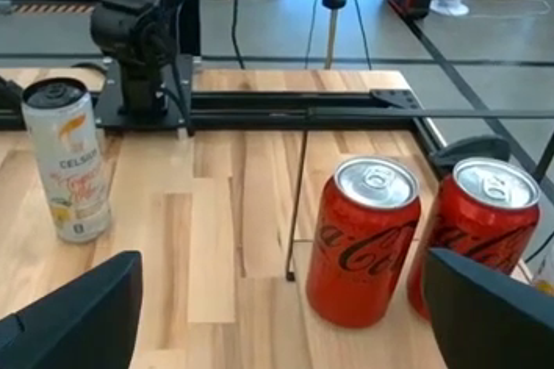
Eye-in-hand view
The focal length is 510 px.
> Please, the length of the red can at column 371, row 207? No need to be exact.
roughly 13 cm
> Before the grasp: does the red can at column 371, row 207 fit within a 3 cm grip aperture?
no
